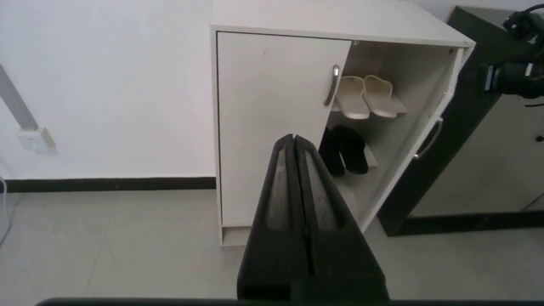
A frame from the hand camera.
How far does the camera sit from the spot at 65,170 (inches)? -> around 38.1 in
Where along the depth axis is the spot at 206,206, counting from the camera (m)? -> around 1.050 m
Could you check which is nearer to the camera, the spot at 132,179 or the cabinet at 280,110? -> the cabinet at 280,110
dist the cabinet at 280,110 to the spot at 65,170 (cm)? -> around 85.1 cm
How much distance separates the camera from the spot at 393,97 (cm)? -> around 74.7 cm
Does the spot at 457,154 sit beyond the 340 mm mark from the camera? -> yes
